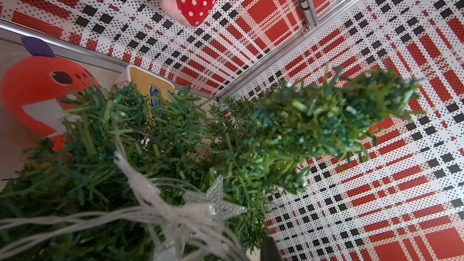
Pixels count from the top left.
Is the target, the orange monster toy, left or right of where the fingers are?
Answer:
left
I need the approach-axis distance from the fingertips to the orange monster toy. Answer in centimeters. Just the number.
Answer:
20.3
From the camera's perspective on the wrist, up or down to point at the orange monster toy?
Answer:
up
